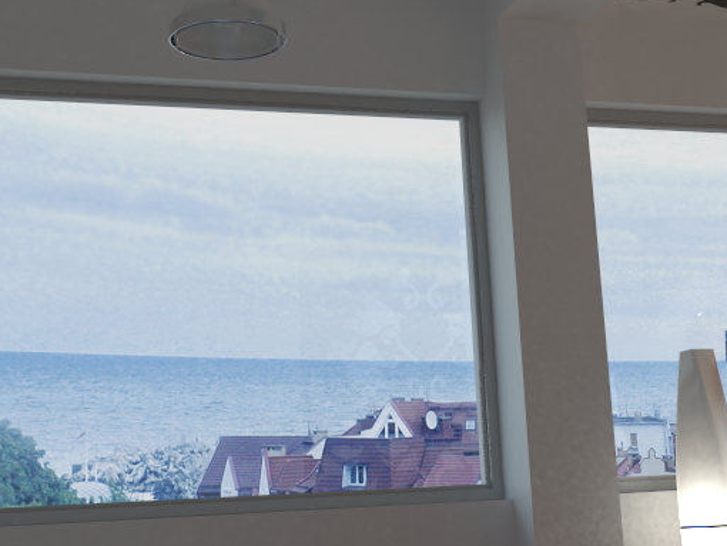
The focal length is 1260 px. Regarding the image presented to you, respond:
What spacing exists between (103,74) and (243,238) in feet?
2.95

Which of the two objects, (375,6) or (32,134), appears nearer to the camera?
(32,134)

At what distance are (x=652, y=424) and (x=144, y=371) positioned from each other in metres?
2.30

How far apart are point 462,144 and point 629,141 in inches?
34.0

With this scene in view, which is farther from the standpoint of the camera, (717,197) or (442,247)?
(717,197)

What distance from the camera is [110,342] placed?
5205 mm

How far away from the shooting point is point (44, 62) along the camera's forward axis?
17.1 ft

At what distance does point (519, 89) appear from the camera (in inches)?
219

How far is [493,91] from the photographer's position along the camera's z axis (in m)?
5.64

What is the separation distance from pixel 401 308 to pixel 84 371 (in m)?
1.37

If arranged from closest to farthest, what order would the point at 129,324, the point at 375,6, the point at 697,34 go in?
1. the point at 129,324
2. the point at 375,6
3. the point at 697,34

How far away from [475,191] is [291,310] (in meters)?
1.02

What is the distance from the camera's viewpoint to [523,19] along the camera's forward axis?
5.62 m

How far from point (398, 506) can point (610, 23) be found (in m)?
2.50

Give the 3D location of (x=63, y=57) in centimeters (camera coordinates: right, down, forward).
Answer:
(-124, -89, 523)

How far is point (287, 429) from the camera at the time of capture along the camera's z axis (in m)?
5.34

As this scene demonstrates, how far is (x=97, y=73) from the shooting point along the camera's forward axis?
5260mm

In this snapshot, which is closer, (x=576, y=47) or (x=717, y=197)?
(x=576, y=47)

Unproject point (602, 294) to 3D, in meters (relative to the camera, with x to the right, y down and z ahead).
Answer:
(1.11, 0.10, 5.85)

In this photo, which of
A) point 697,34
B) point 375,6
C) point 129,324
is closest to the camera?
point 129,324

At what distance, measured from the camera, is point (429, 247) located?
18.6 feet

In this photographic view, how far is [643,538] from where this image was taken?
5.54 m

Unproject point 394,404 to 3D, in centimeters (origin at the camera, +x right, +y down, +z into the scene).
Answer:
(13, 56, 548)
